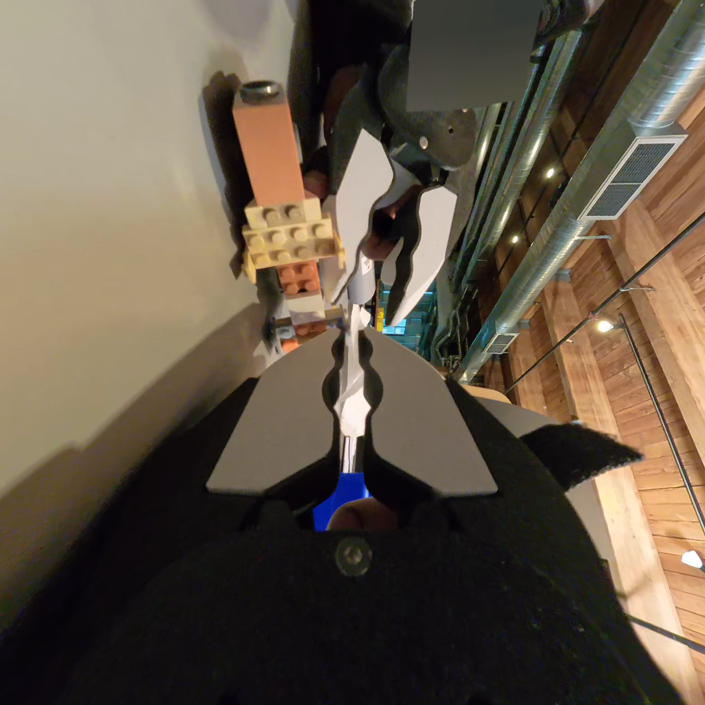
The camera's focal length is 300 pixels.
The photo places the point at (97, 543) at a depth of 6.1 cm.
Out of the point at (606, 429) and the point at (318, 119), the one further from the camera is the point at (606, 429).
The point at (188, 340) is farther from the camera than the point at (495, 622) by 4.4 cm.
